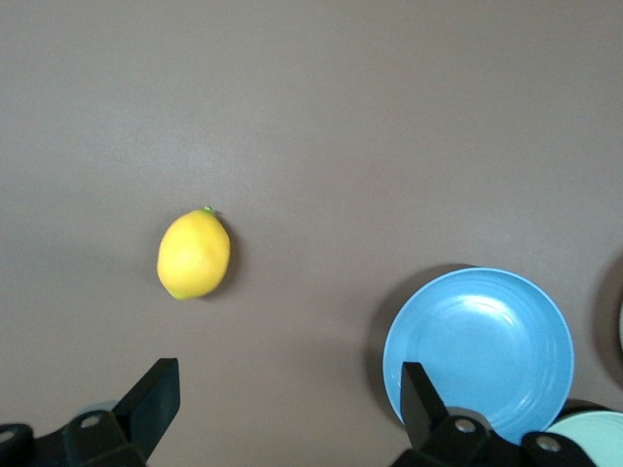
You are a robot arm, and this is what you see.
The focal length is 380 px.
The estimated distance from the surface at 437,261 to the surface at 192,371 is 29.0 cm.
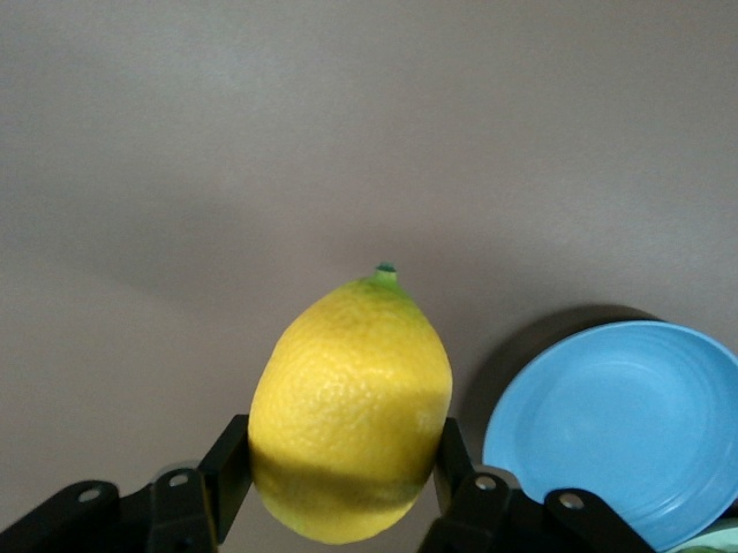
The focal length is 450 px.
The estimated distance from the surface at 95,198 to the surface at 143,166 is 4.0 cm.
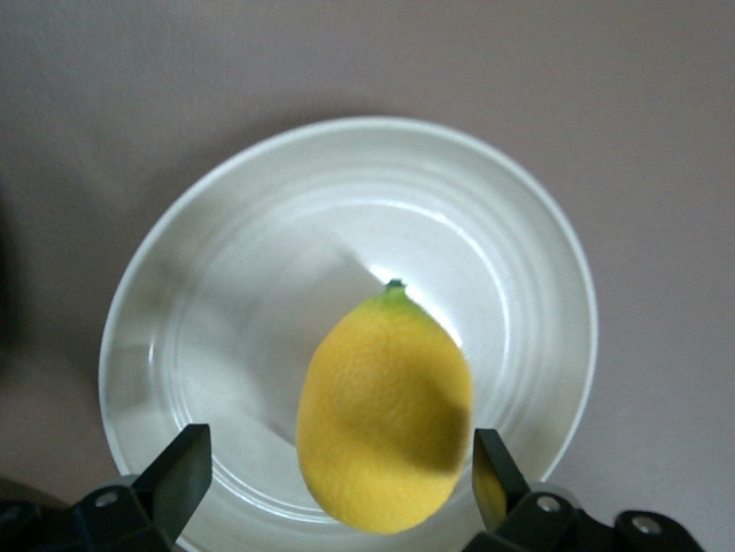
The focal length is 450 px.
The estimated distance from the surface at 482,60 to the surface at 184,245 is 13.8 cm.
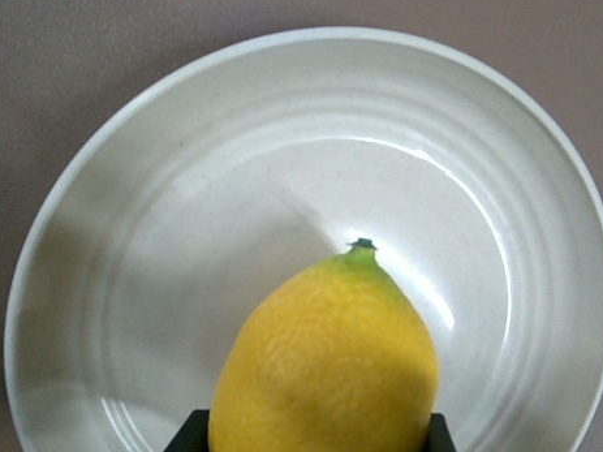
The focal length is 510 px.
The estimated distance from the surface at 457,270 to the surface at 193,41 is 11.7 cm.
